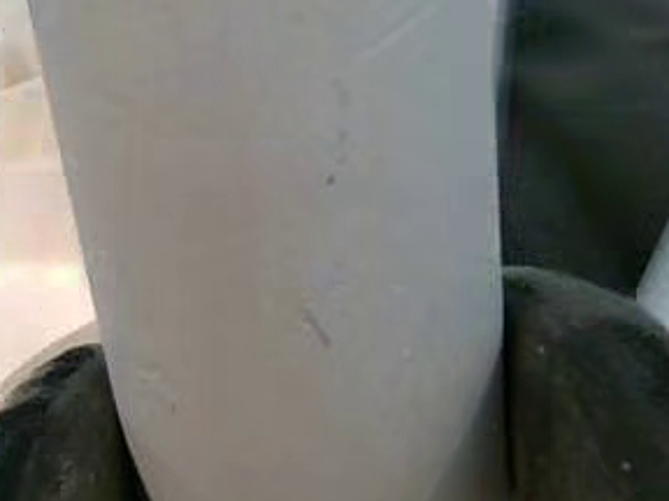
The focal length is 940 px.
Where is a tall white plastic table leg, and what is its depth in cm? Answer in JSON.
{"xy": [275, 158], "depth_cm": 6.7}
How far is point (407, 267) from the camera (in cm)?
7.1
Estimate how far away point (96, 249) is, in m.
0.07
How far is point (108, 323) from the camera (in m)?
0.08
